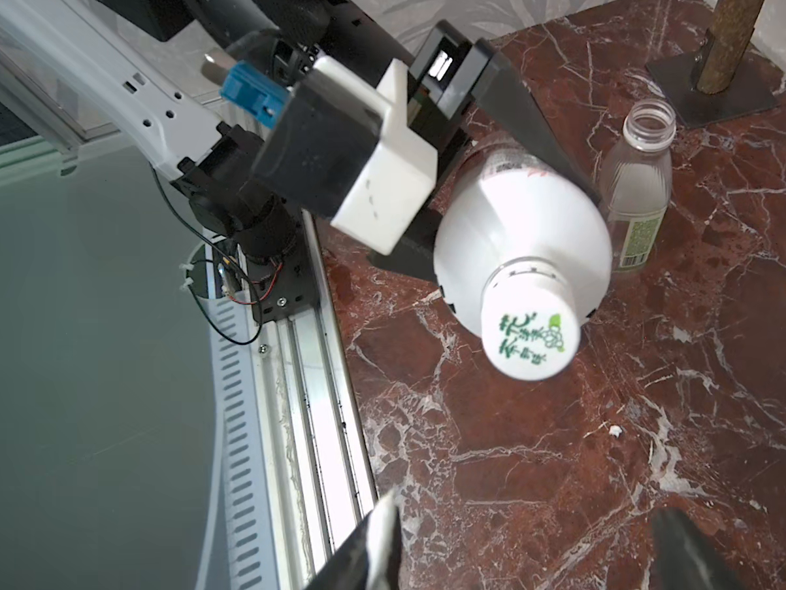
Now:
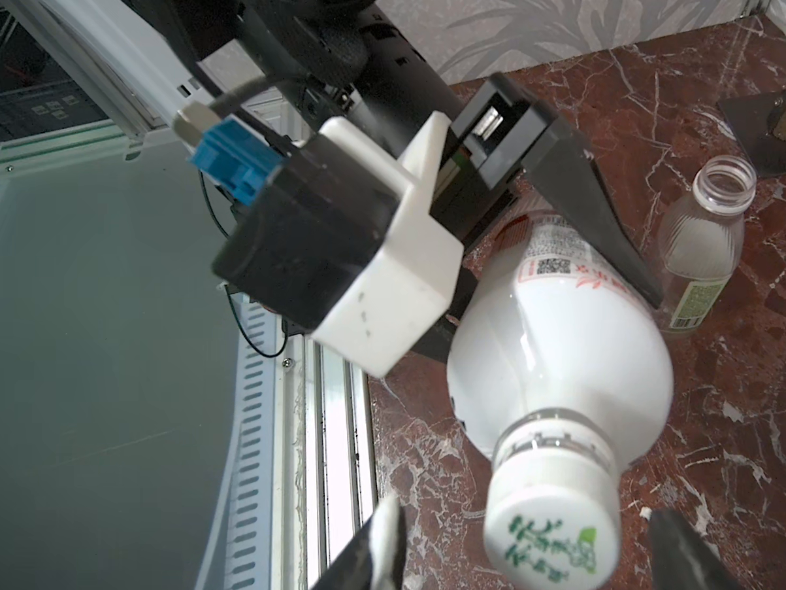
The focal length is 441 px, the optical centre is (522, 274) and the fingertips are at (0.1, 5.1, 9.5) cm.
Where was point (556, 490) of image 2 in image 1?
[529, 293]
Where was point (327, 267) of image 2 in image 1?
[340, 162]
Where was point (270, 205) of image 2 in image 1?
[295, 113]
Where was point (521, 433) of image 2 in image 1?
[498, 276]
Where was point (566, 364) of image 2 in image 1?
[528, 231]
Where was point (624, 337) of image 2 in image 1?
[569, 212]
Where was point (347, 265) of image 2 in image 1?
[355, 158]
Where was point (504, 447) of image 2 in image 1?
[487, 291]
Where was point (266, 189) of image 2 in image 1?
[290, 101]
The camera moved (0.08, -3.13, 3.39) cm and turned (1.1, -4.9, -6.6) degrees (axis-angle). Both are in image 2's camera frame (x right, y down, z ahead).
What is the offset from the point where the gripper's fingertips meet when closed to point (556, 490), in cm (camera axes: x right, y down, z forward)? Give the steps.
Same point in image 1: (529, 293)
Lens distortion: small
With the camera's turn undone = (529, 293) rotated by (-1.1, 4.9, 6.6) degrees = (564, 304)
Parallax in y = 304 − 490 = -186 px
Pixels from centre = 304 − 274 = 30 px
Depth = (focal length × move down − pixels from centre × move ahead) ÷ parallax = (441 × (-3.13) − 30 × 3.39) ÷ (-186) = (-1380.33 − 101.7) ÷ (-186) = -1482.03 ÷ (-186) = 8.0 cm
Right of the camera ≈ 0.6 cm
Down from the camera ≈ 3.6 cm
From the fingertips = (right, down, depth) − fingertips = (0.6, 3.6, 8.0) − (0.1, 5.1, 9.5) = (0.5, -1.5, -1.5) cm
If I closed now, would that point be between the fingertips? no
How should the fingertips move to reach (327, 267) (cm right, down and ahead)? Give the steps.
Same point in image 1: (340, 162)
Lens distortion: small, but non-square pixels can throw off triangulation
Depth ≈ 9.6 cm
Right of the camera = (x − centre x) × depth ÷ focal length = (327 − 522) × 9.6 ÷ 441 = -4.2 cm
Down from the camera = (y − centre y) × depth ÷ focal length = (267 − 274) × 9.6 ÷ 441 = -0.2 cm
From the fingertips = (right, down, depth) − fingertips = (-4.2, -0.2, 9.6) − (0.1, 5.1, 9.5) = (-4.3, -5.3, 0.1) cm
If I closed now, would that point be between the fingertips? no
